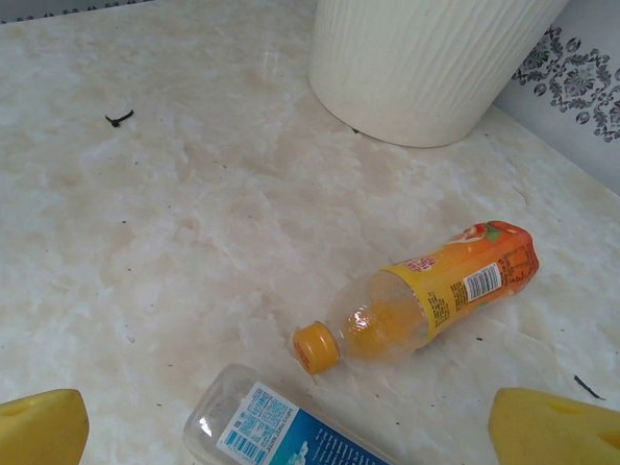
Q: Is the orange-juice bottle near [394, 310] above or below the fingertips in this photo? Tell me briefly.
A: The orange-juice bottle near [394, 310] appears above the fingertips in the photo.
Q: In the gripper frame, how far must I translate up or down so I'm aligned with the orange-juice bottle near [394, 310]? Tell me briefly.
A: It's 3.1 inches down in the gripper's frame.
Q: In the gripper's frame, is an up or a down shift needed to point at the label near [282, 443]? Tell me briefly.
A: The gripper should go down.
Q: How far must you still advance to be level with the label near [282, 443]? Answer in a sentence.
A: In the gripper's forward direction, the gap from the tips to the label near [282, 443] measures 3.1 inches.
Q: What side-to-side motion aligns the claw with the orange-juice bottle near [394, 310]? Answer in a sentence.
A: Laterally, the orange-juice bottle near [394, 310] lies away from the gripper tips by 2.8 inches to the right.
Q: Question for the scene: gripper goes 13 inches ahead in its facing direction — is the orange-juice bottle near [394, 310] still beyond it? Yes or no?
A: no
